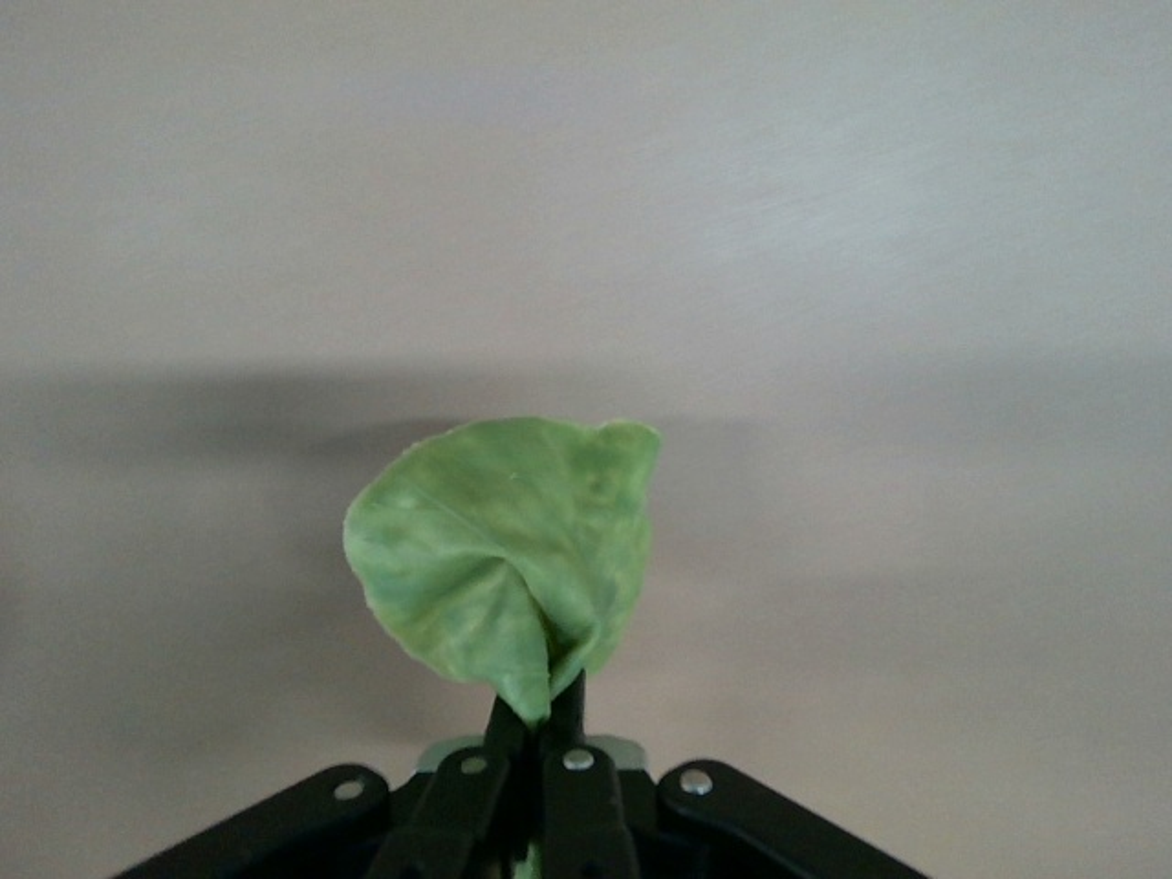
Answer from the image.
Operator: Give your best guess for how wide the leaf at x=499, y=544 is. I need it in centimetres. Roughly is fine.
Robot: about 6 cm
